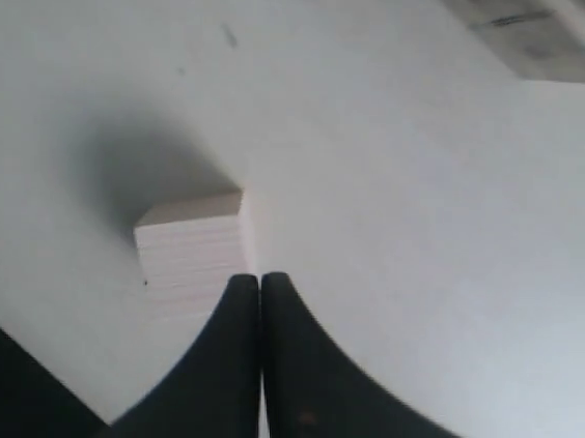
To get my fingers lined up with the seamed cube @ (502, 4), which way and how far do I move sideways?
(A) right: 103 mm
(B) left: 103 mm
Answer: A
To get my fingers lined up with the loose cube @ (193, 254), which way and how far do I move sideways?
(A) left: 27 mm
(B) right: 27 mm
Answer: A
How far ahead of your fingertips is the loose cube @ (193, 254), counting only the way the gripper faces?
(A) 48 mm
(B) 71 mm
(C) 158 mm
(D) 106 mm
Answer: D
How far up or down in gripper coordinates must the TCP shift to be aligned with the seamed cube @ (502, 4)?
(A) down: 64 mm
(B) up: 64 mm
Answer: B
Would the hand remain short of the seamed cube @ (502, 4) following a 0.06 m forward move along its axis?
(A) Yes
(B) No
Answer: A
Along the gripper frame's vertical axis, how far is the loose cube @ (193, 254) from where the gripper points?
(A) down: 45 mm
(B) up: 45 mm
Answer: A
